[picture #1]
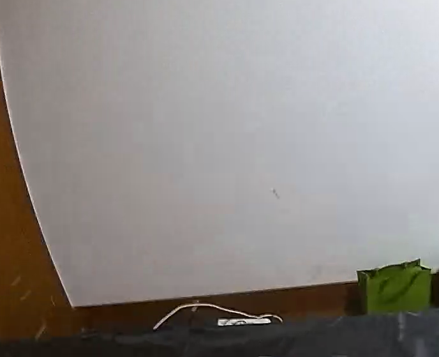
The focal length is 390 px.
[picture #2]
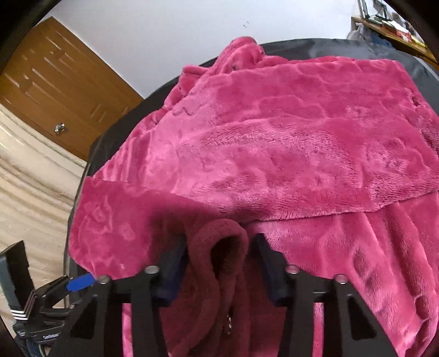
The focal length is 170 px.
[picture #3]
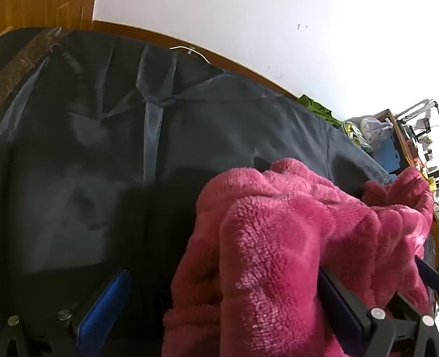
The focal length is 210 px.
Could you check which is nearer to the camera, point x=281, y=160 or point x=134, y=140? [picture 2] point x=281, y=160
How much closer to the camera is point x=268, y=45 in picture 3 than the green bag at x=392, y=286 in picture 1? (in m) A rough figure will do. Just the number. 0.4
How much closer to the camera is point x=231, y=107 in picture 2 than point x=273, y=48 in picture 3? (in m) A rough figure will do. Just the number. 1.0
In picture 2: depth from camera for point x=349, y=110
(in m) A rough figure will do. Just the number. 0.1
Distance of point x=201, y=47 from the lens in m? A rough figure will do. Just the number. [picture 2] 0.9
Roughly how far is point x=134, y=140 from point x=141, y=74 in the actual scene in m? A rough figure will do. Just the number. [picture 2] 1.5
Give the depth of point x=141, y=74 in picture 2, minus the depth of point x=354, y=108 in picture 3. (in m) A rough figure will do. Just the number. -0.2
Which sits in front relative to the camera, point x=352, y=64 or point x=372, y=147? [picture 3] point x=352, y=64
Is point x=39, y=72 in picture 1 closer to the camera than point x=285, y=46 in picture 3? no
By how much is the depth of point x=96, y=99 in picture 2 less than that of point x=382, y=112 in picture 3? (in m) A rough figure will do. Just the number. 0.3
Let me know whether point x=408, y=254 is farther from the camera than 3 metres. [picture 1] no
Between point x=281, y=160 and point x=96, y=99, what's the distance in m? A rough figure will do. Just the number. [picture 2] 1.5
